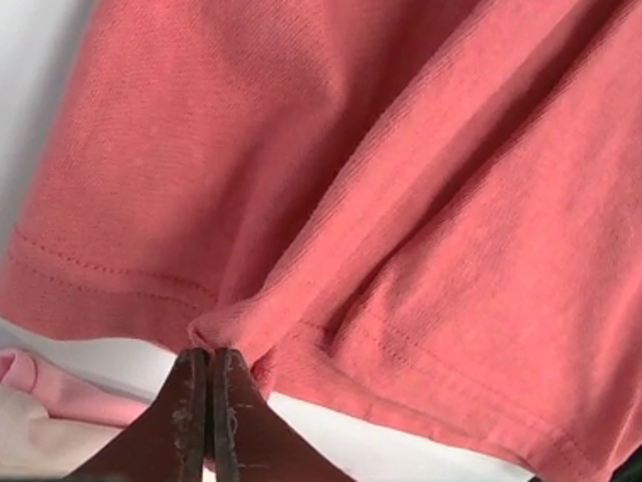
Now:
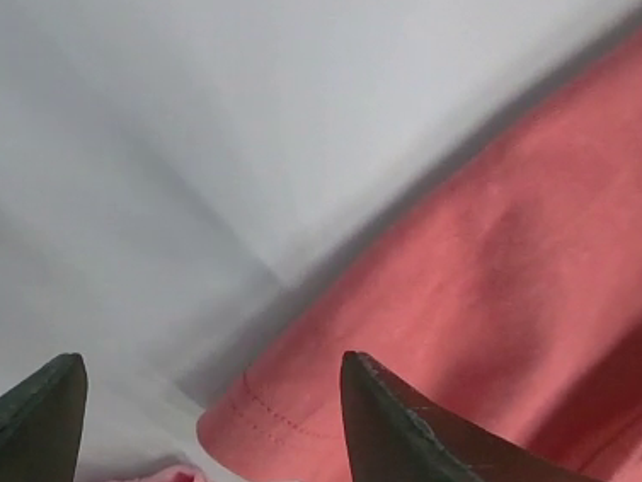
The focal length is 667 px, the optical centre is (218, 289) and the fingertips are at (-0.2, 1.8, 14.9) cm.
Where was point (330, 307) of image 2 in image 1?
[65, 114]
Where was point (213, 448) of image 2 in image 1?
[10, 313]
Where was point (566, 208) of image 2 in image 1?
out of view
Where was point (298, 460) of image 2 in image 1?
[101, 304]
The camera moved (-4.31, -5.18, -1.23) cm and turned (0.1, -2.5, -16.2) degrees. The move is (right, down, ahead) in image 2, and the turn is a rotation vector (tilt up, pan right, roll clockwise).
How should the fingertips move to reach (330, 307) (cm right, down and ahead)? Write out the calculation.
In image 1: (65, 114)
Lens distortion: small
Corrected for the turn = (65, 114) rotated by (-0.1, 2.5, 16.2) degrees = (149, 85)
Shift in y = 85 − 307 = -222 px
Pixels from centre = 85 − 289 = -204 px
Depth = (focal length × move down − pixels from centre × move ahead) / shift = (667 × (-5.18) − (-204) × (-1.23)) / (-222) = (-3455.06 − 250.92) / (-222) = -3705.98 / (-222) = 16.7 cm
Right of the camera = (x − centre x) × depth / focal length = (330 − 218) × 16.7 / 667 = 2.8 cm
Down from the camera = (y − centre y) × depth / focal length = (307 − 289) × 16.7 / 667 = 0.5 cm
Offset = (right, down, depth) − fingertips = (2.8, 0.5, 16.7) − (-0.2, 1.8, 14.9) = (3.0, -1.3, 1.8) cm
Between the fingers? no
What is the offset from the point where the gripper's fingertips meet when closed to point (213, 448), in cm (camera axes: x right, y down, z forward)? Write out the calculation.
In image 1: (10, 313)
Lens distortion: small
Corrected for the turn = (10, 313) rotated by (-0.1, 2.5, 16.2) degrees = (43, 260)
Shift in y = 260 − 448 = -188 px
Pixels from centre = 260 − 289 = -29 px
Depth = (focal length × move down − pixels from centre × move ahead) / shift = (667 × (-5.18) − (-29) × (-1.23)) / (-188) = (-3455.06 − 35.67) / (-188) = -3490.73 / (-188) = 18.6 cm
Right of the camera = (x − centre x) × depth / focal length = (213 − 218) × 18.6 / 667 = -0.1 cm
Down from the camera = (y − centre y) × depth / focal length = (448 − 289) × 18.6 / 667 = 4.4 cm
Offset = (right, down, depth) − fingertips = (-0.1, 4.4, 18.6) − (-0.2, 1.8, 14.9) = (0.1, 2.6, 3.7) cm
Between the fingers? no
